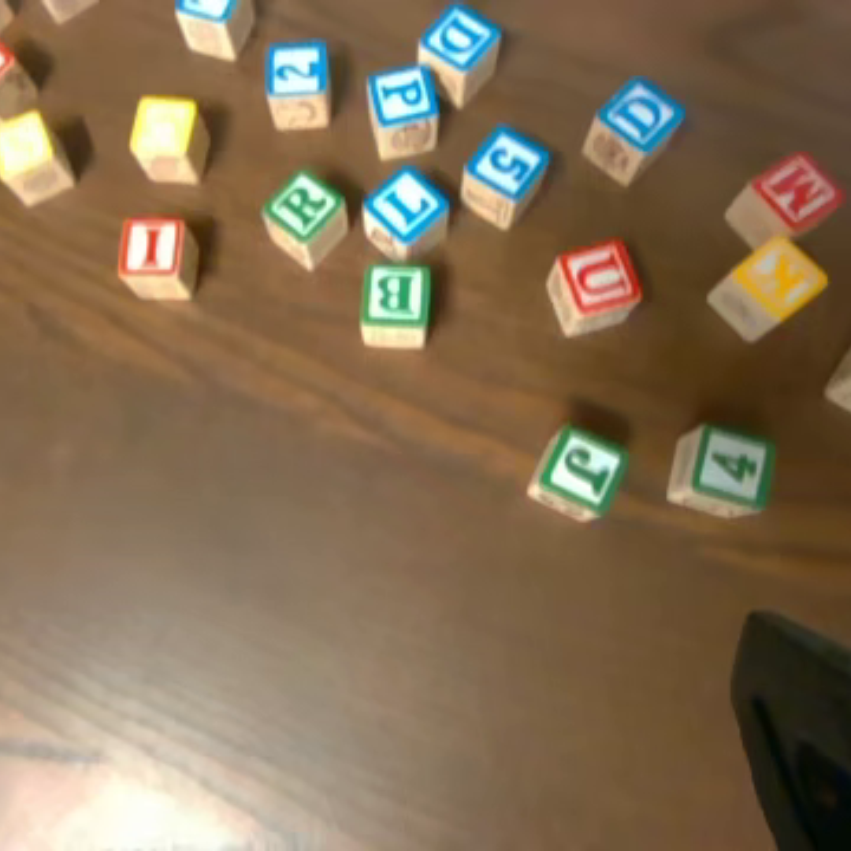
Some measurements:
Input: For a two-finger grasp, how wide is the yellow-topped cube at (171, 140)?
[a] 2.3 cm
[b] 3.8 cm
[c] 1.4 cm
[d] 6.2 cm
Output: [b] 3.8 cm
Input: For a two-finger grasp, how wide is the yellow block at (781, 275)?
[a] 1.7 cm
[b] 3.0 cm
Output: [b] 3.0 cm
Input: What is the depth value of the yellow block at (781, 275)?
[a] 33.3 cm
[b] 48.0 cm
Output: [a] 33.3 cm
